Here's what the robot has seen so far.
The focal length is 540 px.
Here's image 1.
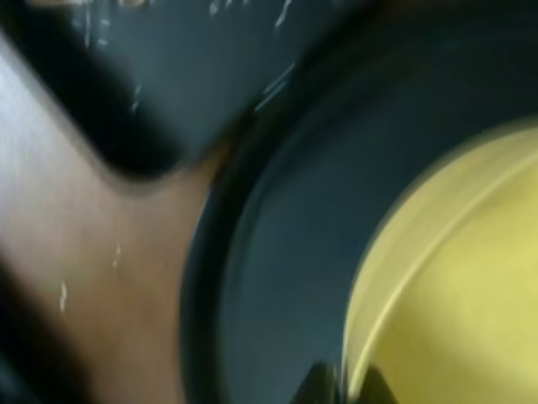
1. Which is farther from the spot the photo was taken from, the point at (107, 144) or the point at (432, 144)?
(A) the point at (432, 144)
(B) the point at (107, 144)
B
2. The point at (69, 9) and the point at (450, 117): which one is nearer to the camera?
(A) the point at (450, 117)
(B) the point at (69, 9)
A
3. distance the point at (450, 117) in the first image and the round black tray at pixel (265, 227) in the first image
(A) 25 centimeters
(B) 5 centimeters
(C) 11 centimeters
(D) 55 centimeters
C
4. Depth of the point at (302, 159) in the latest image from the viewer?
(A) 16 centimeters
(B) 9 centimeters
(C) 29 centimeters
C
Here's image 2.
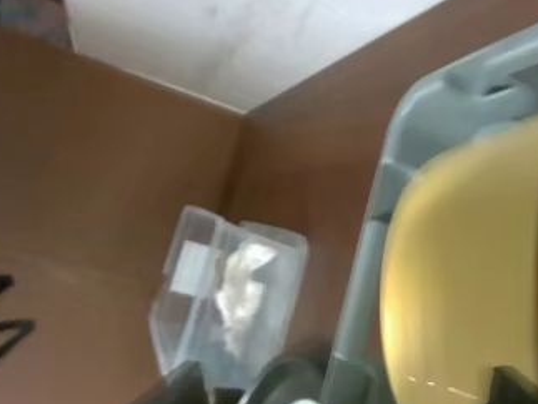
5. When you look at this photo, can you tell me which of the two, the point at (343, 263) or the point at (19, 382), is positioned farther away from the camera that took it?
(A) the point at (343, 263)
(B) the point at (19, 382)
B
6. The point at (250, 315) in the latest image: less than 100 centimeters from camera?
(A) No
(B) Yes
B
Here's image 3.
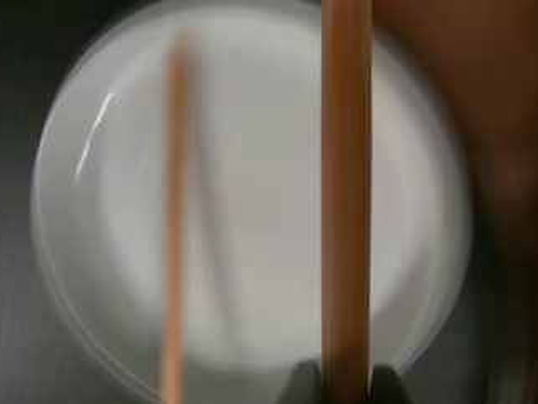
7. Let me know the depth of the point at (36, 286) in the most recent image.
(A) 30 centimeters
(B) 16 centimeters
A
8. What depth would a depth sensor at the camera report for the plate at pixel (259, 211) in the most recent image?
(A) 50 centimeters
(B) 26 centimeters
B
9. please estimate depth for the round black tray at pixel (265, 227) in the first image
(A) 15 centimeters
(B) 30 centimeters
B
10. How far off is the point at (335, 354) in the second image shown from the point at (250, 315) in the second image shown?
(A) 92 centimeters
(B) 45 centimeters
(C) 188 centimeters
B
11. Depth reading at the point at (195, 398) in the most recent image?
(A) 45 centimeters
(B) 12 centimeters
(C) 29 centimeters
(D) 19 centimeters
C
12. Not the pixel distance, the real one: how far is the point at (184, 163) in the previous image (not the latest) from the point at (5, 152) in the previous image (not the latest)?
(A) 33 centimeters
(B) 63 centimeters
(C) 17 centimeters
A
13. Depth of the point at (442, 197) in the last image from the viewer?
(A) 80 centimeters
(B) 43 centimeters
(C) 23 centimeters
C
